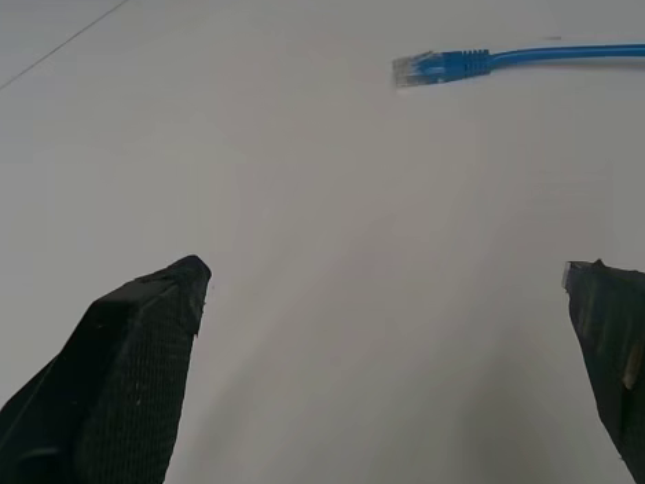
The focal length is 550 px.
the surface at column 436, row 91 camera depth (cm) = 21.0
the surface at column 363, row 223 camera depth (cm) = 18.0
the surface at column 402, row 84 camera depth (cm) = 21.6
the surface at column 145, row 373 camera depth (cm) = 7.3
the surface at column 374, row 378 camera depth (cm) = 14.2
the surface at column 165, row 453 camera depth (cm) = 8.3
direct distance the surface at column 374, row 378–the surface at column 363, row 223 (cm) = 5.6
